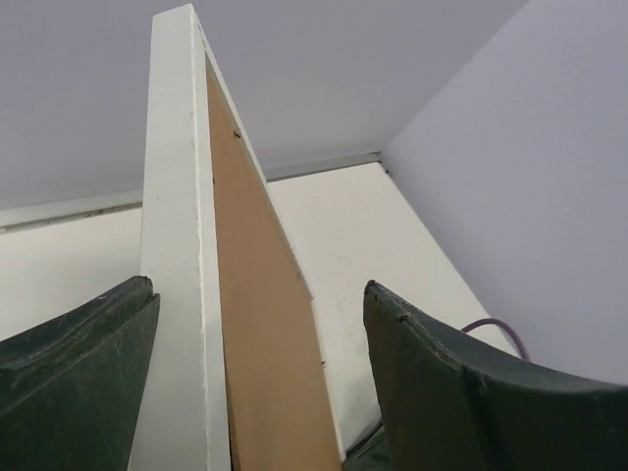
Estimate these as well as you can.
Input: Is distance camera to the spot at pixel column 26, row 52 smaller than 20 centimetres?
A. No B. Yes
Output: A.
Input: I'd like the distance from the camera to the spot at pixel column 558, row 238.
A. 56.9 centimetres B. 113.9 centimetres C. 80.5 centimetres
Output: C.
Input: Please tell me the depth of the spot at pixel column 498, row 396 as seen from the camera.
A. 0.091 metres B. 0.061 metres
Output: B.
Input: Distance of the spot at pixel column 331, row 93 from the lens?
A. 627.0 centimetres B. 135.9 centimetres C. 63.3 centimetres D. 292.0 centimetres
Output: C.
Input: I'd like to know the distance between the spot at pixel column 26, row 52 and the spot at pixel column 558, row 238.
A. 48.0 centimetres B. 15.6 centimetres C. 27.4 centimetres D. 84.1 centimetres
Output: D.
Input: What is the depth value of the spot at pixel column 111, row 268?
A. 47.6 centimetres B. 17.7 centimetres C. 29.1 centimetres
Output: A.
